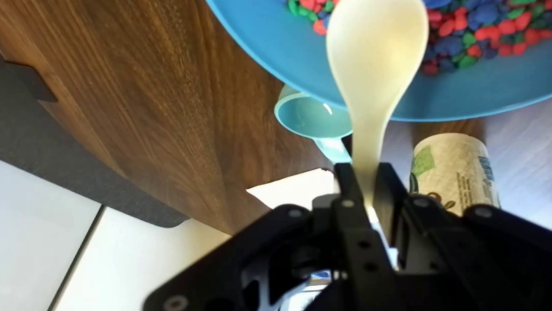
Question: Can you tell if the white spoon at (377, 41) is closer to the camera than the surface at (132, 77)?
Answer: Yep

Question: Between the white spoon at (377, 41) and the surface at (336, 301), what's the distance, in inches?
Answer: 3.8 inches

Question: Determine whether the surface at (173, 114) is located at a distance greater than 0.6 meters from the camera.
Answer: Nope

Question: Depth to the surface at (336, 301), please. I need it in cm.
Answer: 8.6 centimeters

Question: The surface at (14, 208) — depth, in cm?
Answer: 145.3 centimeters

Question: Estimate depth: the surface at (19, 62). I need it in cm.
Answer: 35.0 centimeters

